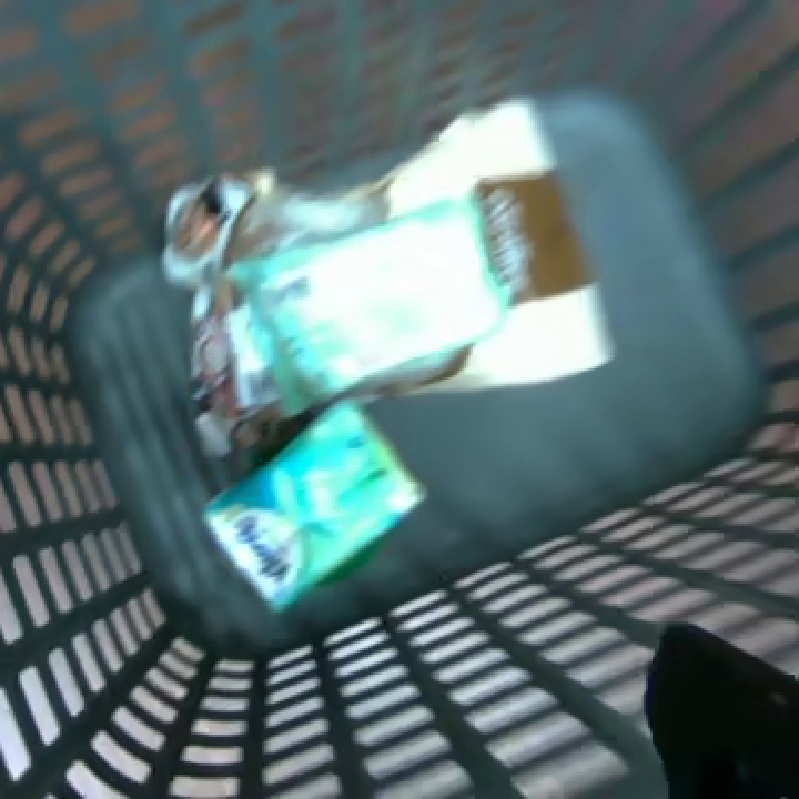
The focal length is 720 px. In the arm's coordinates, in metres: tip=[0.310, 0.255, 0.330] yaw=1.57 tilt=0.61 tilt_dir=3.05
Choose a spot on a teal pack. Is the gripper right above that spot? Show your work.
Teal pack: at (320, 502)
Spot straight below the gripper: (265, 561)
Offset right in the picture ≈ 0.021 m
Offset up in the picture ≈ 0.023 m
Picture right, in the arm's axes = (cos(yaw), sin(yaw)) = (cos(1.57), sin(1.57)) = (0.001, 1.000)
Picture up, in the arm's axes = (-sin(yaw), cos(yaw)) = (-1.000, 0.001)
Move = offset right × picture right + offset up × picture up = 0.021 × (0.001, 1.000) + 0.023 × (-1.000, 0.001) = (-0.023, 0.021) m
Goal = tip + move = (0.310, 0.255) + (-0.023, 0.021) = (0.287, 0.276) m
Length of the move = √((-0.023)² + 0.021²) = 0.031 m
Lined up (within 0.02 m)? 0.031 ≥ 0.02, so no
